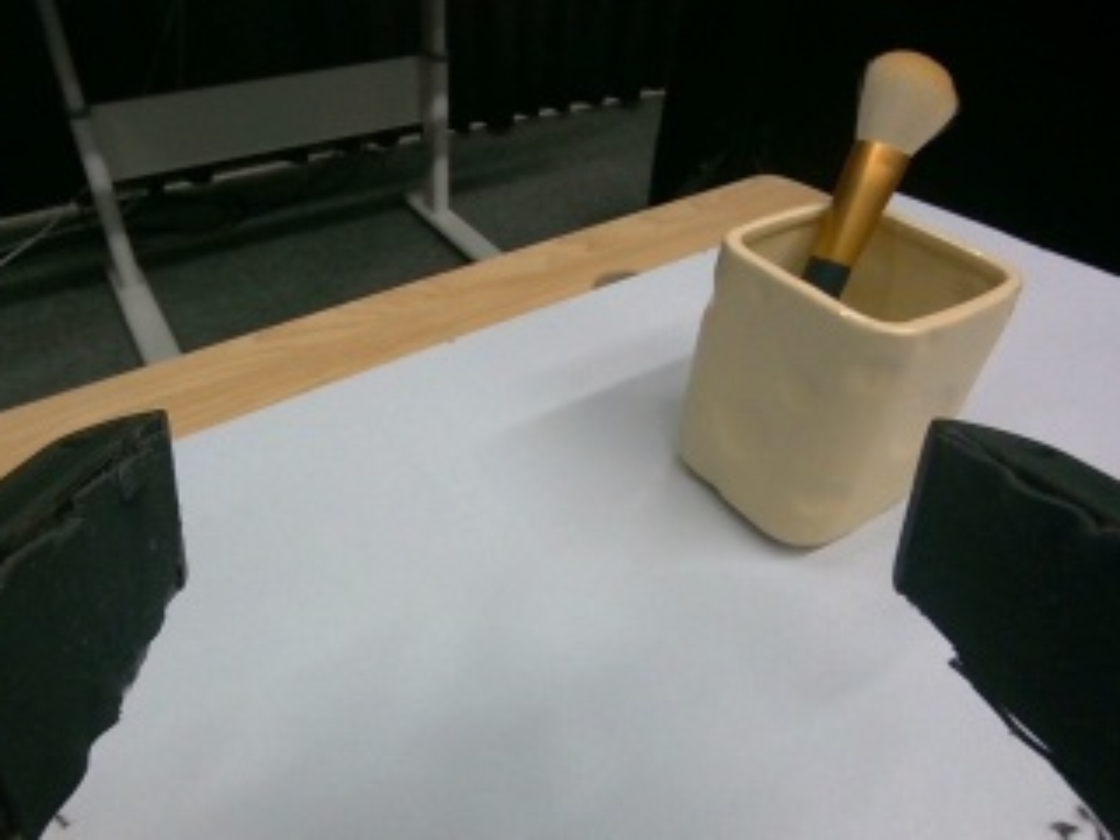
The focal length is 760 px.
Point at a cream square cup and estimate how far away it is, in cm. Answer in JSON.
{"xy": [827, 376], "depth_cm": 25.7}
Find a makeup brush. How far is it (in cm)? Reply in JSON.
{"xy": [908, 99], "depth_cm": 27.6}
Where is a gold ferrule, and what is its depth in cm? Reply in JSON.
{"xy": [880, 162], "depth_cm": 28.7}
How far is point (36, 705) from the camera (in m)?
0.06
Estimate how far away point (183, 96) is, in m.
1.52
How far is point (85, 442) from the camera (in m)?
0.08
